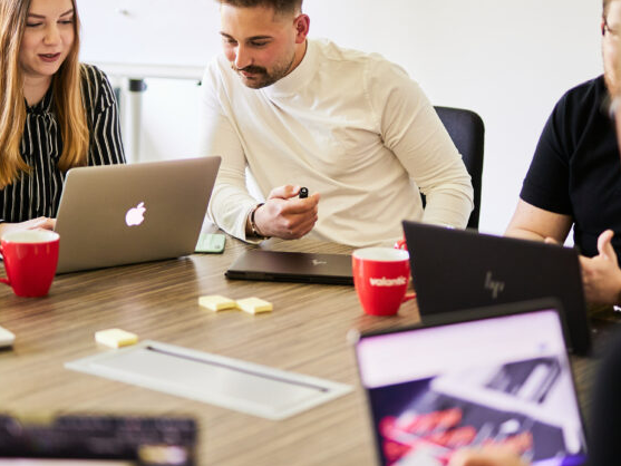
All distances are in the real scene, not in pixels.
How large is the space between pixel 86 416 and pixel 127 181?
1077 millimetres

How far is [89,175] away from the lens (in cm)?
178

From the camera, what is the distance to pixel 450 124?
2.70 meters

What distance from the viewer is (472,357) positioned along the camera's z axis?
1.04 metres

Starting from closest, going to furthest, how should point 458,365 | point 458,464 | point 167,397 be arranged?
point 458,464 < point 458,365 < point 167,397

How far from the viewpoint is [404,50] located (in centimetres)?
393

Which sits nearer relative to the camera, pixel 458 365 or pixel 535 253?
pixel 458 365

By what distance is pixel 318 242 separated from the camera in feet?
7.13

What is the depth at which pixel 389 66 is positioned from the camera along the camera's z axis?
2.59m

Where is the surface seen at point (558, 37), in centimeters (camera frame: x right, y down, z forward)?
(86, -68, 354)

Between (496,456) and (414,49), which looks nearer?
(496,456)

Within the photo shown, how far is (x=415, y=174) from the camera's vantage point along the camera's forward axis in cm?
258

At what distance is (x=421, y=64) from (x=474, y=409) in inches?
118

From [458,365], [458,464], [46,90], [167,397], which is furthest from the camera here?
[46,90]

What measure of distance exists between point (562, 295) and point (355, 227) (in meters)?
1.21

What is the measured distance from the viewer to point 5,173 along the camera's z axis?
2.31 metres

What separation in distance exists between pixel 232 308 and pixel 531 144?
2236mm

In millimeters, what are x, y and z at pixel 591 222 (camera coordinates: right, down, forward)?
(569, -21, 2070)

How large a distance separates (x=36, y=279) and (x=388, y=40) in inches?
99.1

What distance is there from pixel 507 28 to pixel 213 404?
2700 millimetres

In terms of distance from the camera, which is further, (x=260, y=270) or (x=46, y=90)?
(x=46, y=90)

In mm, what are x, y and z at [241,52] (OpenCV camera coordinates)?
(-166, -432, 2462)

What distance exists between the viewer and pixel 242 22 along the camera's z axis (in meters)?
2.45
